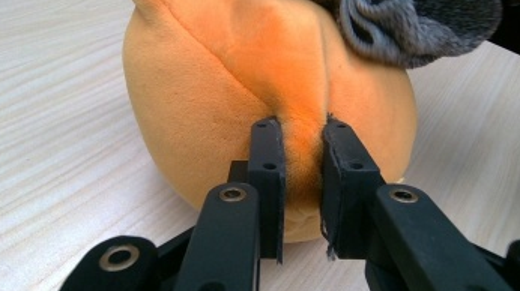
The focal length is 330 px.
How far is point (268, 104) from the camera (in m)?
0.10
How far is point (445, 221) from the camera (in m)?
0.06
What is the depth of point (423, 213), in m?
0.06
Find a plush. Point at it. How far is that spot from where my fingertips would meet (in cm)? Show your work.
Where the fingertips would meet: at (298, 150), depth ≈ 11.4 cm
Plush: at (238, 56), depth ≈ 10.0 cm
Forward = object depth - fingertip depth = 10.0 - 11.4 = -1.4 cm
Right of the fingertips ≈ -1.9 cm
Down from the fingertips ≈ -3.0 cm
Total distance = √(forward² + right² + down²) = √((-1.4)² + (-1.9)² + (-3.0)²) = 3.8 cm
